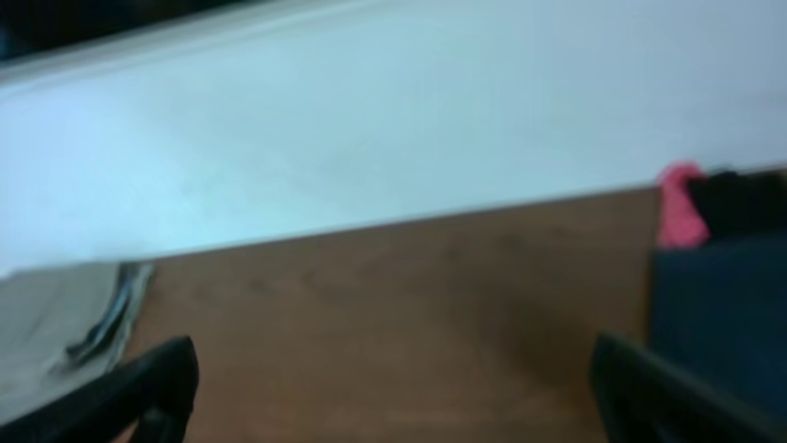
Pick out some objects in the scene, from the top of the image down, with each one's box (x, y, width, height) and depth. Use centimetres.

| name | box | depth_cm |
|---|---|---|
| pink cloth | [658, 162, 52, 87] | 53.0 |
| black cloth | [687, 172, 100, 69] | 52.6 |
| dark blue cloth | [649, 234, 138, 187] | 44.5 |
| gray folded cloth | [0, 263, 152, 162] | 66.8 |

